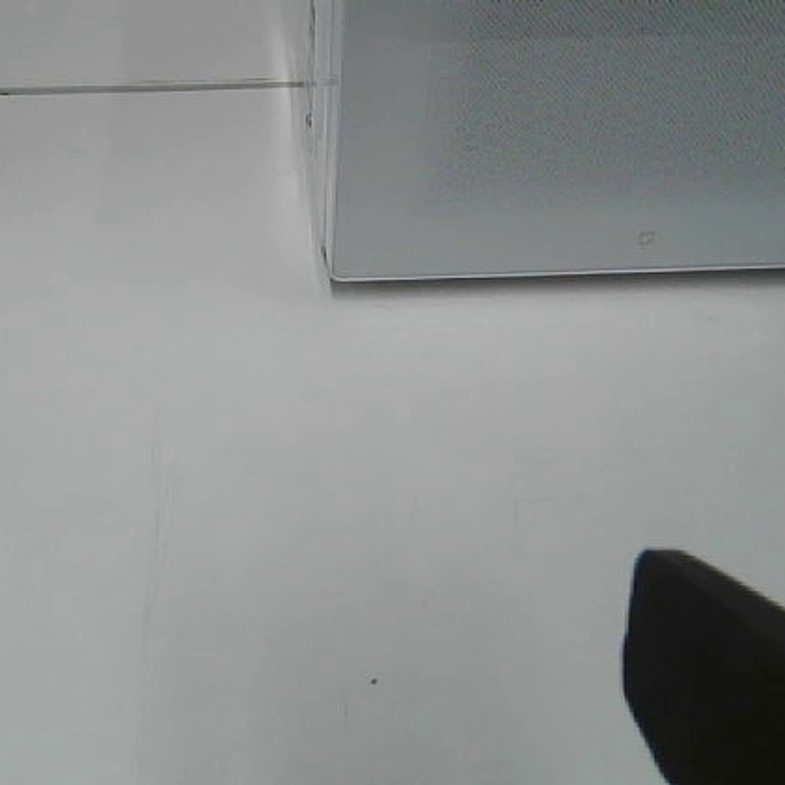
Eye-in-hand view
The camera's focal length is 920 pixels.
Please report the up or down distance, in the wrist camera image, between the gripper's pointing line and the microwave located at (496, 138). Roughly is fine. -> up 0.03 m
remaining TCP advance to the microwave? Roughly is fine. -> 0.38 m
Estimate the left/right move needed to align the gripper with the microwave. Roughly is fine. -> right 0.12 m
